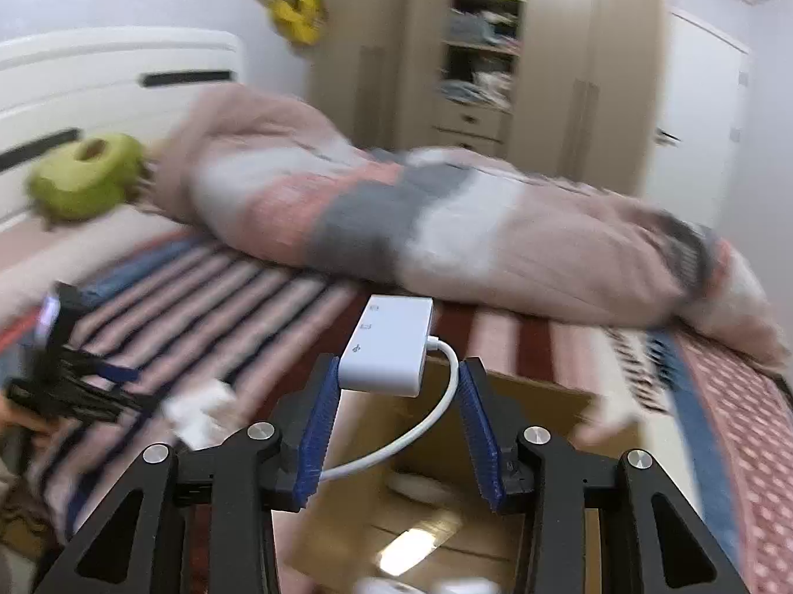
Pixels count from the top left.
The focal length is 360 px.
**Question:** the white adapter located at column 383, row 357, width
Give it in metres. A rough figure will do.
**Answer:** ~0.03m

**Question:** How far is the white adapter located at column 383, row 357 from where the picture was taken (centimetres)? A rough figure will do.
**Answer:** ~11cm

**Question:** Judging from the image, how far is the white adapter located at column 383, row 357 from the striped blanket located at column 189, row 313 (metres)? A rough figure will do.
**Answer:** ~0.53m

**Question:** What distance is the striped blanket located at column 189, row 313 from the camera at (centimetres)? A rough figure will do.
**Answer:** ~53cm

